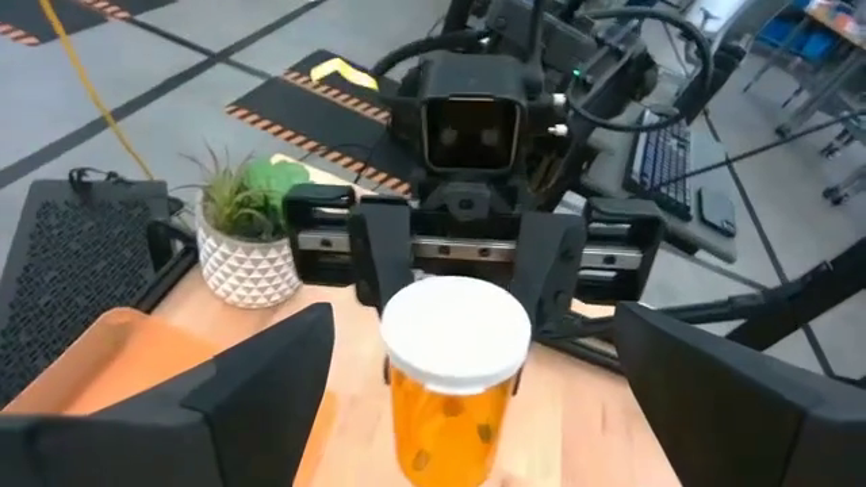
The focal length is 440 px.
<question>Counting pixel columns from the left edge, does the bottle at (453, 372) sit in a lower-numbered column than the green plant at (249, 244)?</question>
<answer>no</answer>
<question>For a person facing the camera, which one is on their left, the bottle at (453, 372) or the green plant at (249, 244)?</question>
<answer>the bottle</answer>
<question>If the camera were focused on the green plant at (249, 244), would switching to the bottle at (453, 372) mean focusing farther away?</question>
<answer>no</answer>
